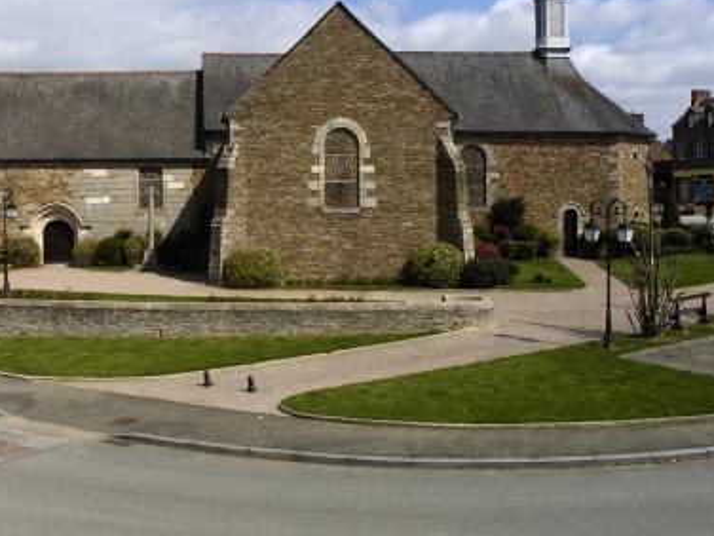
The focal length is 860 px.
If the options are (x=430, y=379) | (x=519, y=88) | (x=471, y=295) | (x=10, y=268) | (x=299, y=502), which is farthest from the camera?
(x=519, y=88)

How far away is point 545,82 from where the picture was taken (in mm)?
35541

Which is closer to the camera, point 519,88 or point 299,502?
point 299,502

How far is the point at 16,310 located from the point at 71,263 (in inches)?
481

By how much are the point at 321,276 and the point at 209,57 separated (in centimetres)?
1162

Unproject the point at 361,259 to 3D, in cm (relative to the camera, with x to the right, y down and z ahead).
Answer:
(9, -29, 2665)

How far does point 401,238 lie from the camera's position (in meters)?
26.7

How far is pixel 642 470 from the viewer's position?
1141cm

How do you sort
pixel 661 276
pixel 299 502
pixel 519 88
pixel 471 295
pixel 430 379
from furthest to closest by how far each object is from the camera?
pixel 519 88
pixel 471 295
pixel 661 276
pixel 430 379
pixel 299 502

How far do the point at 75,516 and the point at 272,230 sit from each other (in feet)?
57.2

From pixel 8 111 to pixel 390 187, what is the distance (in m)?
16.0

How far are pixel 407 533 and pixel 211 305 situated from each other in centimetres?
1135

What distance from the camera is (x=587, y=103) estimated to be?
35.0 m

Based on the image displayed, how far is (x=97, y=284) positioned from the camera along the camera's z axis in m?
26.0

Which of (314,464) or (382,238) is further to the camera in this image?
(382,238)

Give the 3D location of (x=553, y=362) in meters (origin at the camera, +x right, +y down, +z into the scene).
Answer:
(3.59, 1.71, 16.88)

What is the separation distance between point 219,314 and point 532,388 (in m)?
7.65

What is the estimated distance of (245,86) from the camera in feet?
107

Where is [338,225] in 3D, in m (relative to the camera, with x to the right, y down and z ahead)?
(-0.59, -1.33, 26.54)

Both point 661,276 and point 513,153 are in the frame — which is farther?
point 513,153

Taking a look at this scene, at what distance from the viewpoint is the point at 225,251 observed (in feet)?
83.6

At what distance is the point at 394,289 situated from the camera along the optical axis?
25349mm

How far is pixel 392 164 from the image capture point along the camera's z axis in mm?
26591
